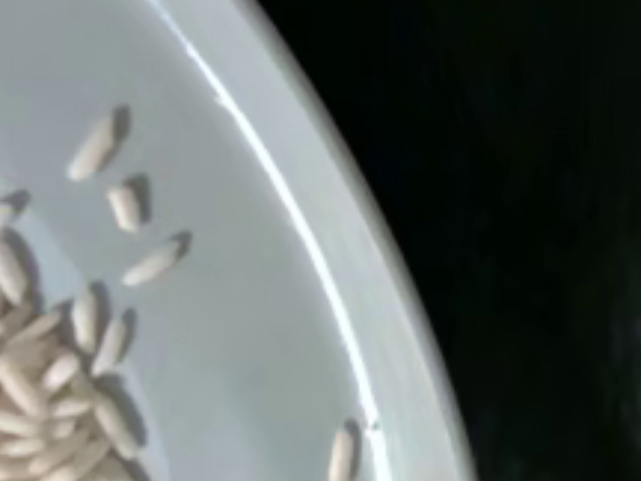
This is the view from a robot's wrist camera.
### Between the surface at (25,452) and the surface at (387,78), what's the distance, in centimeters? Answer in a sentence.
The Euclidean distance from the surface at (25,452) to the surface at (387,78) measures 4.9 centimetres.

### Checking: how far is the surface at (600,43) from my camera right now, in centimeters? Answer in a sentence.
In this image, the depth of the surface at (600,43) is roughly 8.3 centimetres.

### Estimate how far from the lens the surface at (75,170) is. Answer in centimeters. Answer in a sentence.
By my estimate, the surface at (75,170) is 9.5 centimetres from the camera.

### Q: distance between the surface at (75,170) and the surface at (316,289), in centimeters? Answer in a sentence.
A straight line from the surface at (75,170) to the surface at (316,289) would be 2.4 centimetres long.

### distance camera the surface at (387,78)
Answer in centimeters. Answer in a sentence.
The depth at the surface at (387,78) is 9.0 centimetres.

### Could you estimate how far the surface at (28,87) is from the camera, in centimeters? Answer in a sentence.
The camera is separated from the surface at (28,87) by 9.4 centimetres.

